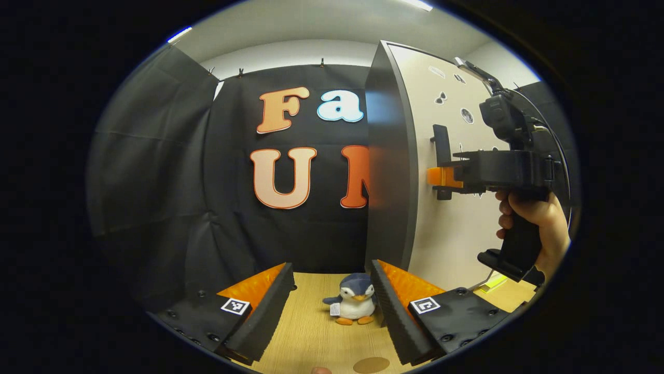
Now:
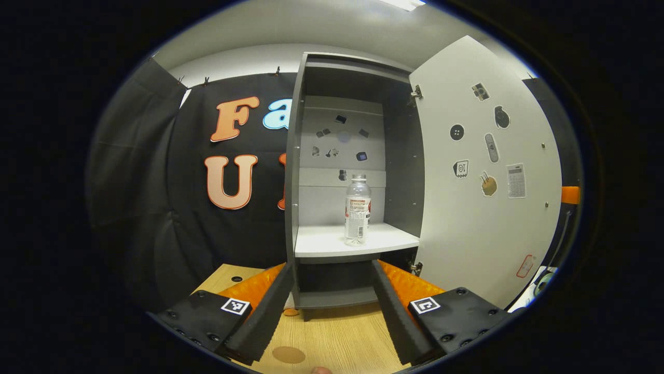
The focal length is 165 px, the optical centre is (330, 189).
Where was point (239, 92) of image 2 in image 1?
[283, 82]
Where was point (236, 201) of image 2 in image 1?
[291, 200]
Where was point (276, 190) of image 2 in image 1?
[339, 187]
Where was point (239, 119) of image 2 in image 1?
[289, 109]
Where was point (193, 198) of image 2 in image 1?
[235, 197]
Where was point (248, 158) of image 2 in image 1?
[305, 150]
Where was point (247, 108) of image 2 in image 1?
[297, 98]
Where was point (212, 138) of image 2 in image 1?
[259, 129]
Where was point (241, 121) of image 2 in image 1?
[292, 112]
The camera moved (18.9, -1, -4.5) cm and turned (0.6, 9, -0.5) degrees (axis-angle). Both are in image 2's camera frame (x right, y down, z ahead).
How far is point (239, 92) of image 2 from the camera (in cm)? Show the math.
Match in image 1: (283, 82)
Lens distortion: too large to triangulate
Depth ≈ 75.1 cm
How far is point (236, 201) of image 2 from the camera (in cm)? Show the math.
Match in image 1: (291, 200)
Lens distortion: too large to triangulate
Depth ≈ 74.8 cm
